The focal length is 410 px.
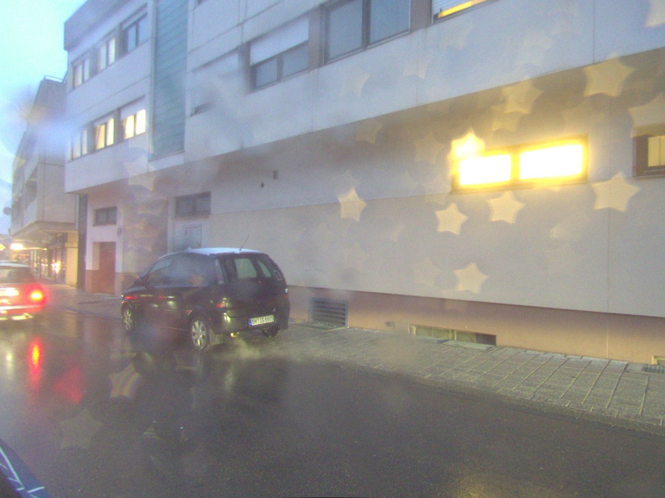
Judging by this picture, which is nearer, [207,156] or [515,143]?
[515,143]

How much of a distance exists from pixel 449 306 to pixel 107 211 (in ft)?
49.6

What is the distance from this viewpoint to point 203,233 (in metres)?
12.5

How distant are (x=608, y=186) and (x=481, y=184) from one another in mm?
1838

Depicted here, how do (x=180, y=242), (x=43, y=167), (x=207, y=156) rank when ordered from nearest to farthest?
(x=207, y=156), (x=180, y=242), (x=43, y=167)

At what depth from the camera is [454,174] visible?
24.3 feet

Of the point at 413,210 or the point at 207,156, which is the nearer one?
the point at 413,210

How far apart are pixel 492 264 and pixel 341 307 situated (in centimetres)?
332

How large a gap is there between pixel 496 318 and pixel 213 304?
458cm

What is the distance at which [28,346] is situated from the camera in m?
8.59

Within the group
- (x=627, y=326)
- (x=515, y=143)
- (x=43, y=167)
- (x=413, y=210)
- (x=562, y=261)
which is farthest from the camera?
(x=43, y=167)

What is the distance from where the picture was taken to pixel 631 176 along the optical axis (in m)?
5.69

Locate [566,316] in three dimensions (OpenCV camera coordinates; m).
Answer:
(3.47, 0.98, 6.16)

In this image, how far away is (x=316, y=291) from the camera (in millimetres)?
9442

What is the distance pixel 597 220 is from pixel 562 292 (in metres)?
1.11

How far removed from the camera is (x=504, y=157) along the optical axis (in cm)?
685

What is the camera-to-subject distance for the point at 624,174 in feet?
18.9

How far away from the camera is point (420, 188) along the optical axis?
7.78 m

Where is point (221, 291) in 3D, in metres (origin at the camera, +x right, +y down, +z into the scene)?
(-1.68, 0.63, 6.31)

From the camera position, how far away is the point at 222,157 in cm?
1098

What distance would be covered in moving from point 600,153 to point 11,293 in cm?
1091

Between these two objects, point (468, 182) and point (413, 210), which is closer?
point (468, 182)

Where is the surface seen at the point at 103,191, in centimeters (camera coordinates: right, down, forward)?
(-954, -232, 1721)
